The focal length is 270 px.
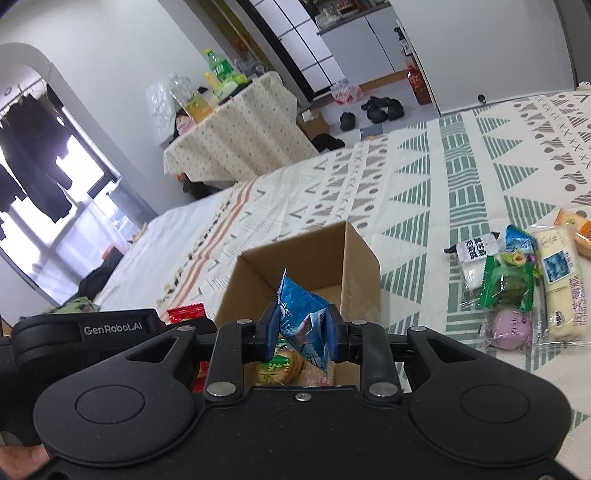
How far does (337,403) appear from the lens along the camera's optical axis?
0.053 metres

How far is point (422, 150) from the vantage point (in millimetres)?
457

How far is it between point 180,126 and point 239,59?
2.265m

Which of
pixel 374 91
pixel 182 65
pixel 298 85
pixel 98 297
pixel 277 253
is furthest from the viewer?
pixel 298 85

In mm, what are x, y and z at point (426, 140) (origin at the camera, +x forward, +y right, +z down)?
(472, 239, -200)

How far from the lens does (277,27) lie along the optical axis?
7.927 ft

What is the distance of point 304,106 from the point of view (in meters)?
3.017

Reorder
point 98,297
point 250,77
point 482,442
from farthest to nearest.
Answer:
point 250,77 > point 98,297 > point 482,442

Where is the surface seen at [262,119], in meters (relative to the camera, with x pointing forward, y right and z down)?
(0.898, -0.141, -0.438)

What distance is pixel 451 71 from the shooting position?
42.39 inches

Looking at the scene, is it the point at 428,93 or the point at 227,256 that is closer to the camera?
the point at 227,256

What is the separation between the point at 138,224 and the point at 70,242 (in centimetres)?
78.7

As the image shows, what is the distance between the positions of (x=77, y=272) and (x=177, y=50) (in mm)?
2135

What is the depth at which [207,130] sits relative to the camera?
82.1 cm

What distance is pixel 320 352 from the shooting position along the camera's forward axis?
0.376ft

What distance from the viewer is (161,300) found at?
2.029 ft

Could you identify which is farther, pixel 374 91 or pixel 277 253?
pixel 374 91

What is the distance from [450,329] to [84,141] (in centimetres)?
326.8

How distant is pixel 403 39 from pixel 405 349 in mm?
1753

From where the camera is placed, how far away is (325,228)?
0.907 feet

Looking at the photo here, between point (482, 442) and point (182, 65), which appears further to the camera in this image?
point (182, 65)

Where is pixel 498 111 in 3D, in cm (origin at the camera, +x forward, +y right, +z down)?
(39.5, 38.5, -25.9)

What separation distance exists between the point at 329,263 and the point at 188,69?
1.777 metres
